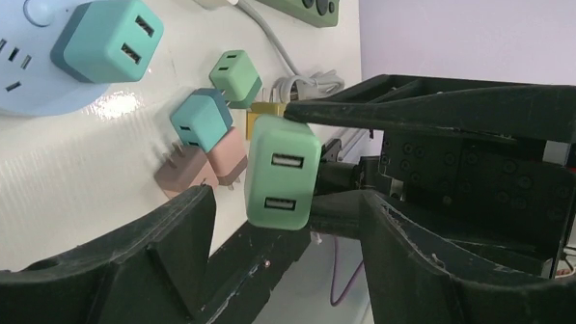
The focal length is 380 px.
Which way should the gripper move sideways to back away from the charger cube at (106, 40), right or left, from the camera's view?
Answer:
right
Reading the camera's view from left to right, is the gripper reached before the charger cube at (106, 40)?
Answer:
no
